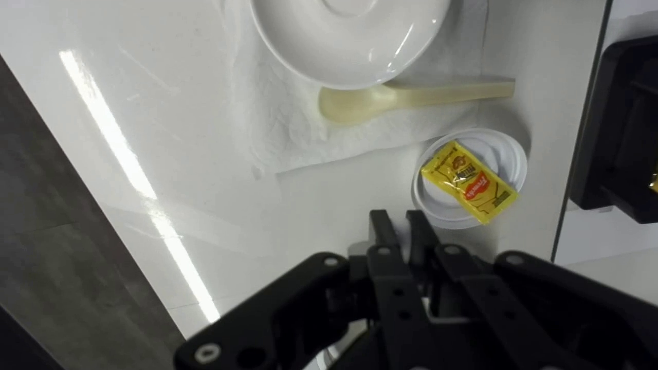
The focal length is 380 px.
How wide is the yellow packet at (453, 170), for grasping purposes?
approximately 1.3 in
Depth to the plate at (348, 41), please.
approximately 9.4 in
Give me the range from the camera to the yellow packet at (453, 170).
approximately 11.8 in
